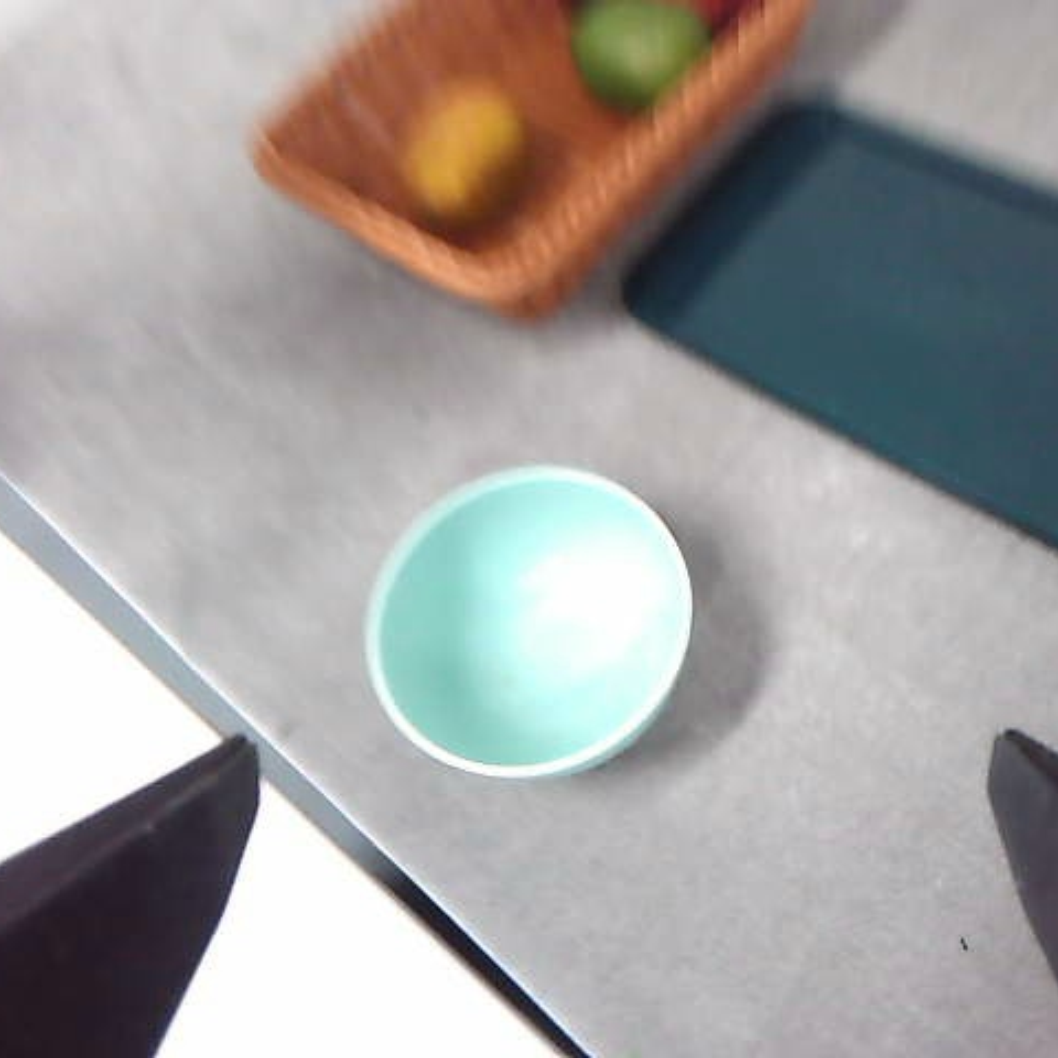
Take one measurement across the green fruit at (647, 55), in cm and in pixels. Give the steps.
Actual size: about 6.6 cm
Endpoints: (574, 55), (702, 55)
Apparent size = 702 - 574 = 128 px
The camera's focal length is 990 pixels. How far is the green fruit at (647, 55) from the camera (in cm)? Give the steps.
Distance from the camera = focal length * actual size / apparent size = 990 * 6.6 / 128 = 51.0 cm
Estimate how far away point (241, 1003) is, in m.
0.370
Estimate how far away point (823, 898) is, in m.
0.349
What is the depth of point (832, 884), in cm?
35.1
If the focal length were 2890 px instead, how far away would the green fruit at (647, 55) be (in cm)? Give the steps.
Distance from the camera = focal length * actual size / apparent size = 2890 * 6.6 / 128 = 149.0 cm
